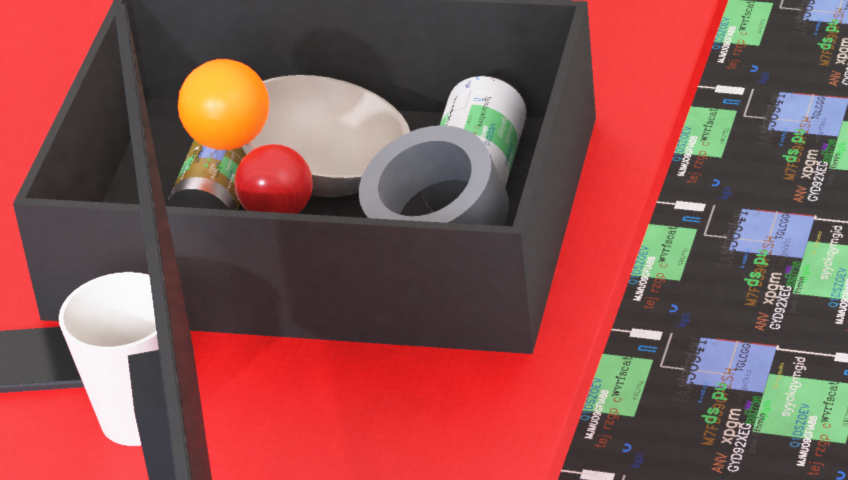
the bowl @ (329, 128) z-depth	2.45 m.
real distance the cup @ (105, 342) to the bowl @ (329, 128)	0.33 m.
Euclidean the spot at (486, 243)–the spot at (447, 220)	0.05 m.
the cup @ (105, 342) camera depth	2.22 m.
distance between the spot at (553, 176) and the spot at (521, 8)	0.18 m.
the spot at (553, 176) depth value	2.28 m.
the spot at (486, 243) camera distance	2.18 m.
